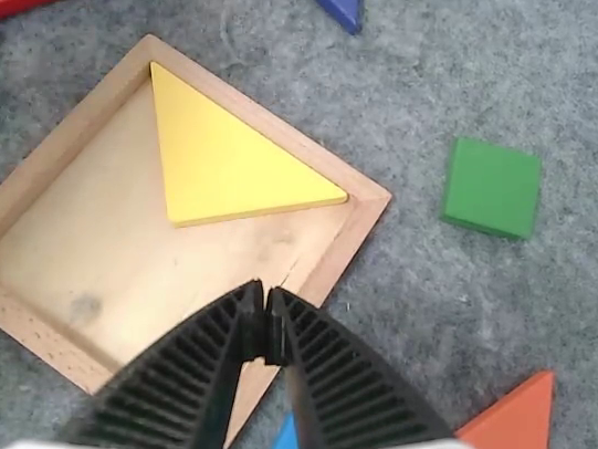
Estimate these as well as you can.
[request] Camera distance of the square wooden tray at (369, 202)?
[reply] about 195 mm
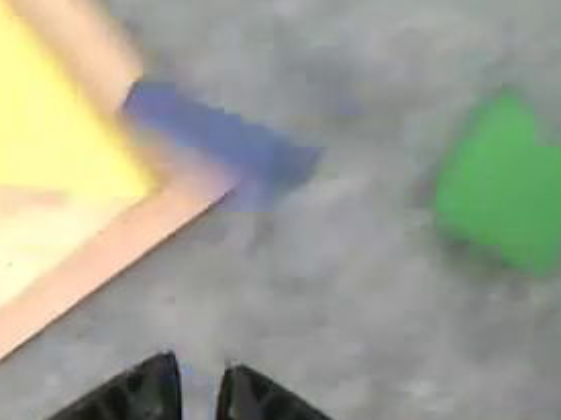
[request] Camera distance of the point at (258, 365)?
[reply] about 244 mm
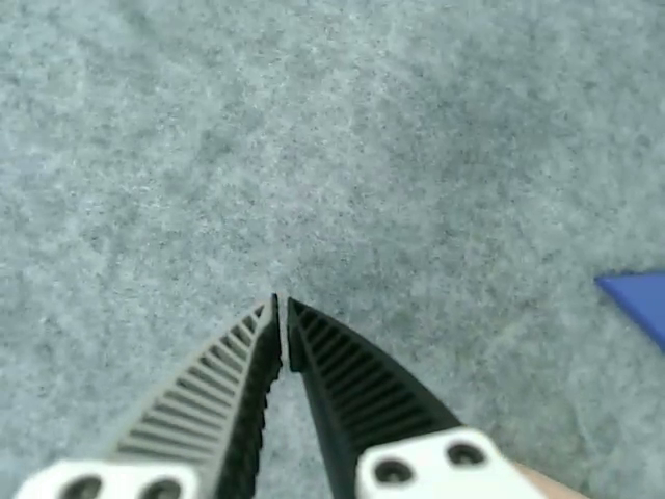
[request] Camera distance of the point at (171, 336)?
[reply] about 162 mm
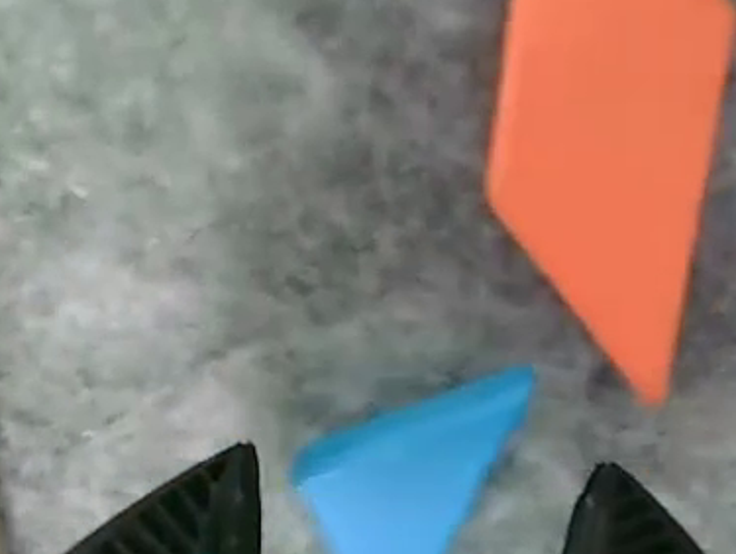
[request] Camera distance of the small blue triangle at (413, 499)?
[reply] about 123 mm
